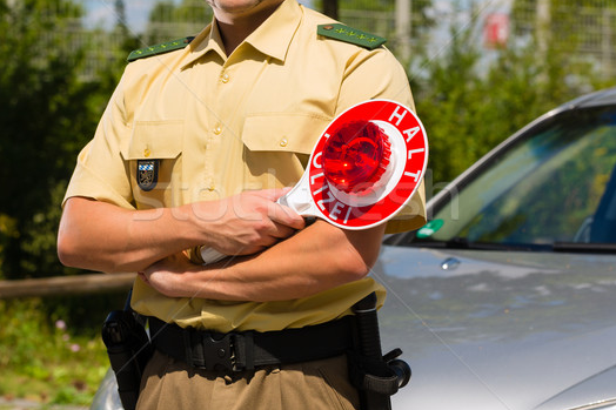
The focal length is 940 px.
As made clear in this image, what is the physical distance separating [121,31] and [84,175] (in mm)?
6404

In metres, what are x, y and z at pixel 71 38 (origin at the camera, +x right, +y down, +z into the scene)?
(-2.02, -1.42, 7.95)

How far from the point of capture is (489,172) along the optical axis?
11.5ft

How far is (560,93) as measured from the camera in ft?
27.7

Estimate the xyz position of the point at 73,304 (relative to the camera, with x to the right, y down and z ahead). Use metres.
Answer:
(-1.82, 0.78, 7.25)

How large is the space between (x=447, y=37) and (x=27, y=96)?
12.8 feet

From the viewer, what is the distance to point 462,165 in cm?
747

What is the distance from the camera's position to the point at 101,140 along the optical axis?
6.79 feet

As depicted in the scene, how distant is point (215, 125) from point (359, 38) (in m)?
0.35

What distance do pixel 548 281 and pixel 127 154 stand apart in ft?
4.14

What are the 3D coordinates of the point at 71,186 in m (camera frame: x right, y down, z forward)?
(-0.51, -0.04, 2.03)

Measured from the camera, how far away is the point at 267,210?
1797 millimetres

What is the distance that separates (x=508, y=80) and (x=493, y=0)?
3.58 feet

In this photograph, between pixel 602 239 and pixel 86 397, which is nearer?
pixel 602 239

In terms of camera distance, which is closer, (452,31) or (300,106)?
(300,106)

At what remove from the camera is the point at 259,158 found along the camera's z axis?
189cm

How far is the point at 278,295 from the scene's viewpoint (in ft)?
5.88

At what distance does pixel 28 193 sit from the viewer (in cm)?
696

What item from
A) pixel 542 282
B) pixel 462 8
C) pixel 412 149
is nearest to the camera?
pixel 412 149

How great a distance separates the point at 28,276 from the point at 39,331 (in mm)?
633

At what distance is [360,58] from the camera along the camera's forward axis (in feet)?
6.20

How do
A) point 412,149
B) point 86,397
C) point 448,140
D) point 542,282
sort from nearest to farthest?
point 412,149 → point 542,282 → point 86,397 → point 448,140
